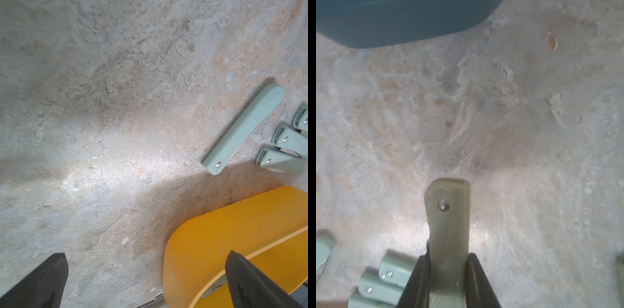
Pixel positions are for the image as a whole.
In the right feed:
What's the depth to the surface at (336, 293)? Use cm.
16.8 centimeters
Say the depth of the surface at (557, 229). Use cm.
15.6 centimeters
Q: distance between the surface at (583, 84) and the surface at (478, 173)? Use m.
0.098 meters
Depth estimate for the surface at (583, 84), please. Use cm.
13.9 centimeters
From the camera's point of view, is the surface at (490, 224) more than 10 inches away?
nope
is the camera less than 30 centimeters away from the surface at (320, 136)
yep
